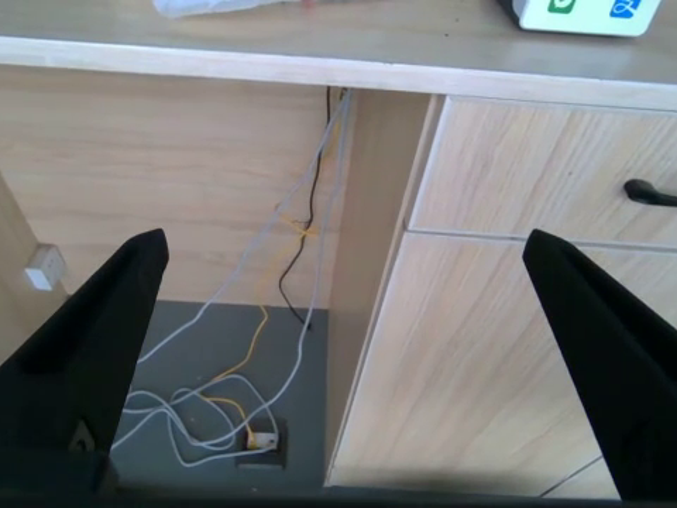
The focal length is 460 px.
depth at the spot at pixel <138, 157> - 100.8 centimetres
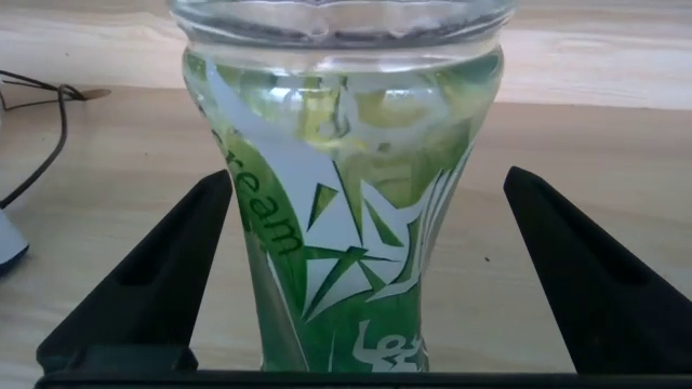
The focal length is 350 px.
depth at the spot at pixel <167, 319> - 7.9 centimetres
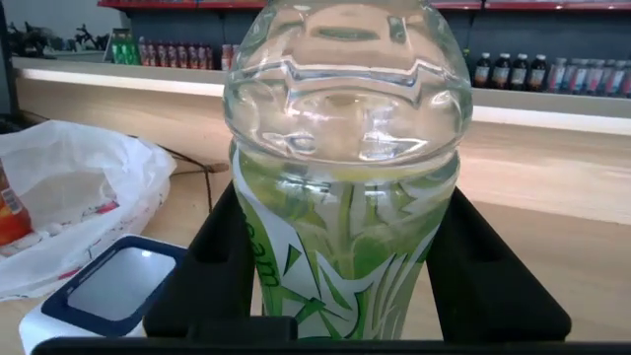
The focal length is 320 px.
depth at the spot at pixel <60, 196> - 54.2 centimetres
